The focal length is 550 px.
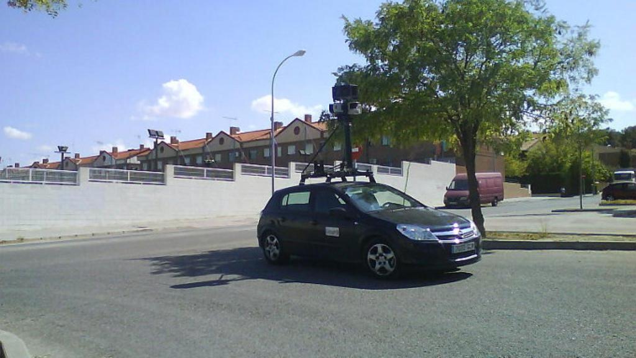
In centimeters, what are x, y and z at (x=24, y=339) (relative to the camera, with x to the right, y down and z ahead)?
(-321, 176, 603)

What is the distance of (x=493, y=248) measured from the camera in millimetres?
11719

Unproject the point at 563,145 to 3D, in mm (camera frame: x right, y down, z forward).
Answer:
(6351, -877, 14289)

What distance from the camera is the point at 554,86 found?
39.9 ft

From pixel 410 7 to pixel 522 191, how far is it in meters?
55.0

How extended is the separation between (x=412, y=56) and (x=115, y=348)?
9.02m

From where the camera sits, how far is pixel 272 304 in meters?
7.03

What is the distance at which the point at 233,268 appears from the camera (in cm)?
1019

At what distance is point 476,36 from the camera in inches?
464

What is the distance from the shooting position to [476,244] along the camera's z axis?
27.3 ft

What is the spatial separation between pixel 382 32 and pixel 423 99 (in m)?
1.82

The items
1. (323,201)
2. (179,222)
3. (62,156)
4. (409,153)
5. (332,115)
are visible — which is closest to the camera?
(323,201)

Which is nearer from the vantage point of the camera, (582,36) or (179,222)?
(582,36)

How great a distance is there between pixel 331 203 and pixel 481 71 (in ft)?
16.3

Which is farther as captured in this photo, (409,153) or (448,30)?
(409,153)

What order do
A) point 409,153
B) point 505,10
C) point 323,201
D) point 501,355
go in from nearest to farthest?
point 501,355, point 323,201, point 505,10, point 409,153

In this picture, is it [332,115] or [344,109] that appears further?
[332,115]

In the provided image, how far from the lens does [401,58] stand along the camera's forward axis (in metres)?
12.3

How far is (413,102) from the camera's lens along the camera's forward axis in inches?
484

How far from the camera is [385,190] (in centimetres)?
962

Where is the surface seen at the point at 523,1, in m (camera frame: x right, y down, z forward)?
(4.61, -3.98, 12.38)

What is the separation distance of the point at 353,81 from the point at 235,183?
21882mm

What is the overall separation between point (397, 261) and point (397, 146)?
7.16 metres
